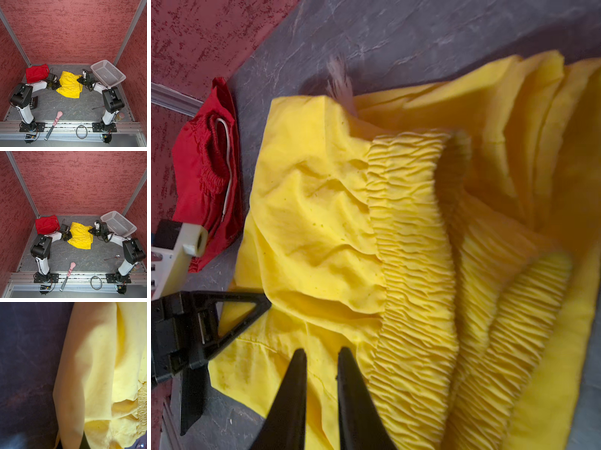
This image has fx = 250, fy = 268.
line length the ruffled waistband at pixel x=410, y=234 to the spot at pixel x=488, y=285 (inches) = 1.5
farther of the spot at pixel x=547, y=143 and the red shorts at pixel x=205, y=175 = red shorts at pixel x=205, y=175
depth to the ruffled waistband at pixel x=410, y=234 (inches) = 5.0
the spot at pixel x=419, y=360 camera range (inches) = 5.0
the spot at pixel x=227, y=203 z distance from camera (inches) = 14.9
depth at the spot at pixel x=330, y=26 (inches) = 10.9
